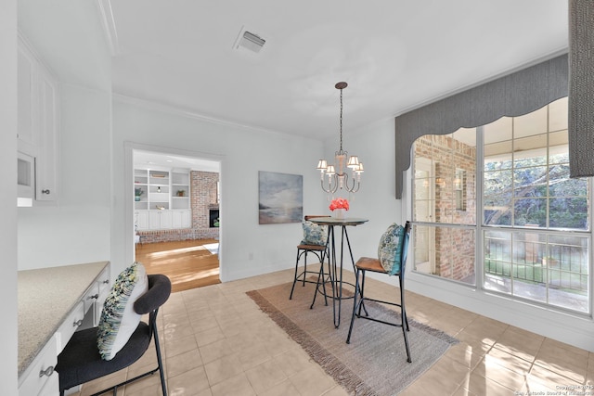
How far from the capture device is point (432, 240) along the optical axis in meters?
3.23

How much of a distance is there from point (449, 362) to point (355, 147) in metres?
3.26

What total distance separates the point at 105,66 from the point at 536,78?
3860mm

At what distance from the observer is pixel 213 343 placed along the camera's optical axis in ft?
6.86

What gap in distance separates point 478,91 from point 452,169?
93 centimetres

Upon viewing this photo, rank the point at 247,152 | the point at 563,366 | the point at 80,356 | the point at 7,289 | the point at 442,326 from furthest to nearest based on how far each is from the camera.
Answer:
the point at 247,152, the point at 442,326, the point at 563,366, the point at 80,356, the point at 7,289

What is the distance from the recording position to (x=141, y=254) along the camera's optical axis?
5.60 m

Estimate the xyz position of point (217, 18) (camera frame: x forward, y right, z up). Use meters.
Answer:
(1.67, -0.58, 1.33)

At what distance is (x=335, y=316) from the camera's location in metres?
2.51

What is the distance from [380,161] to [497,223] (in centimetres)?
172

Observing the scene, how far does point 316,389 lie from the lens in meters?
1.58

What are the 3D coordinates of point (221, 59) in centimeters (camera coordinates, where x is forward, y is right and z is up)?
(214, -71, 130)

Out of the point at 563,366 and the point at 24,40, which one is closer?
the point at 24,40

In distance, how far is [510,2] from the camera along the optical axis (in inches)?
60.1

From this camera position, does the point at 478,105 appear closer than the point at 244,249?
Yes

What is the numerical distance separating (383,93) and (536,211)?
6.75 ft

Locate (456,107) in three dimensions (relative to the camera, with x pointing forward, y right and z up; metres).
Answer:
(2.71, 1.91, 1.09)

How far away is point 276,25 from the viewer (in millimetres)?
1739

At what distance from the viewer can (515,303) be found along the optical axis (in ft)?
7.73

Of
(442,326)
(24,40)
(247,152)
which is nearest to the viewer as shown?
(24,40)

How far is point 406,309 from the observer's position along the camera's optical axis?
269cm

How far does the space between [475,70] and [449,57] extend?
44cm

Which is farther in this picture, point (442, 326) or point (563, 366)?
point (442, 326)
